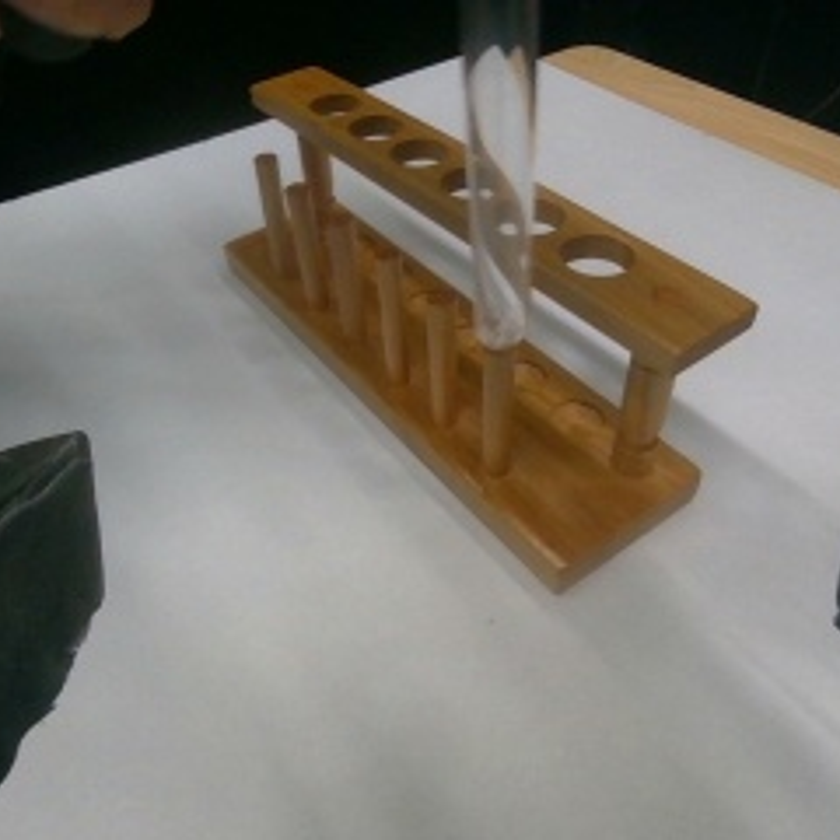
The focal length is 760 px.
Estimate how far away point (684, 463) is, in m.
0.265
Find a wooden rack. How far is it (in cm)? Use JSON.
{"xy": [589, 481], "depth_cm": 26.2}
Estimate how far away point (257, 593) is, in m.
0.255
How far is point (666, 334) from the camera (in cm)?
20.5
